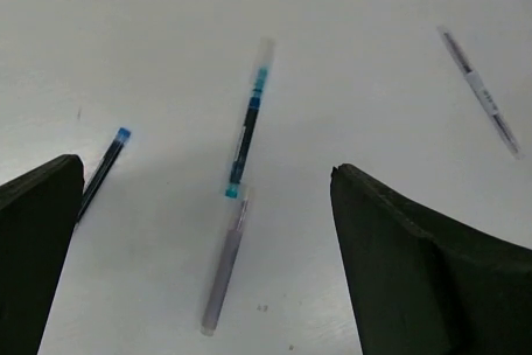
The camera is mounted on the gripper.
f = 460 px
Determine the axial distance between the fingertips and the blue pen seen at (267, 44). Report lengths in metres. 0.225 m.
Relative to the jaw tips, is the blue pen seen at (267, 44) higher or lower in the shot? Higher.
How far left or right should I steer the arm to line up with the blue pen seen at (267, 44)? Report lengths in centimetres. Right by 4.3 cm.
